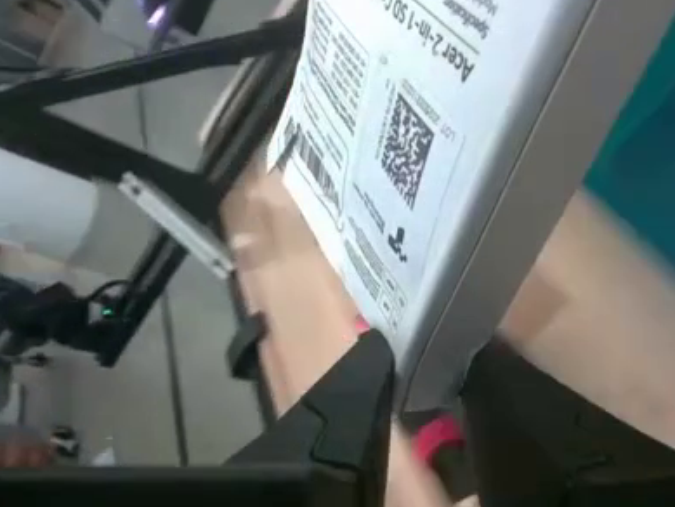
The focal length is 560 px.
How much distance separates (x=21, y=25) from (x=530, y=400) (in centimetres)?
483.2

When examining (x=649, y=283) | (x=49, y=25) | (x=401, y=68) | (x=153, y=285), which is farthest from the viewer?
(x=49, y=25)

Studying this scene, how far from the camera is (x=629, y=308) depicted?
0.262 meters

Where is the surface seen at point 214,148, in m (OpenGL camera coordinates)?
(-0.144, 0.124, -0.678)

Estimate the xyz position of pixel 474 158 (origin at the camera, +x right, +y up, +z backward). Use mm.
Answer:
(18, 13, -75)

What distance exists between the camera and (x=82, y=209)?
165.87 inches

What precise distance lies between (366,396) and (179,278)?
0.696 meters

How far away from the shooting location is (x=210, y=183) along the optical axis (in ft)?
2.165

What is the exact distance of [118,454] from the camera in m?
2.695

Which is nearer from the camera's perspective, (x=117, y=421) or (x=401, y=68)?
(x=401, y=68)

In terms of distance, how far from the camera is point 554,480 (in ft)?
0.204

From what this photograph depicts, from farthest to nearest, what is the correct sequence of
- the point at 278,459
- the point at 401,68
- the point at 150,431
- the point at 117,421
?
the point at 117,421 → the point at 150,431 → the point at 401,68 → the point at 278,459

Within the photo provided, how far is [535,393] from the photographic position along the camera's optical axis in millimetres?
76

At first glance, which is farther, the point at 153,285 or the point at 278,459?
the point at 153,285

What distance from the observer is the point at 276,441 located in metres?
0.065

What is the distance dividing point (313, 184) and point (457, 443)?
204mm

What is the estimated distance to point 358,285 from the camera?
111mm

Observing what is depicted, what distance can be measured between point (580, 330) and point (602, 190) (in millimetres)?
76

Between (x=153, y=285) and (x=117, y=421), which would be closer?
(x=153, y=285)

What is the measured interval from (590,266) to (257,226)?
365 mm

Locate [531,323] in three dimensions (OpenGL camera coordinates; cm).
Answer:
(10.5, -3.8, -30.0)

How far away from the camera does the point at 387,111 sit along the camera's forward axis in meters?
0.097

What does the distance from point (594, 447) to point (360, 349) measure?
43 mm
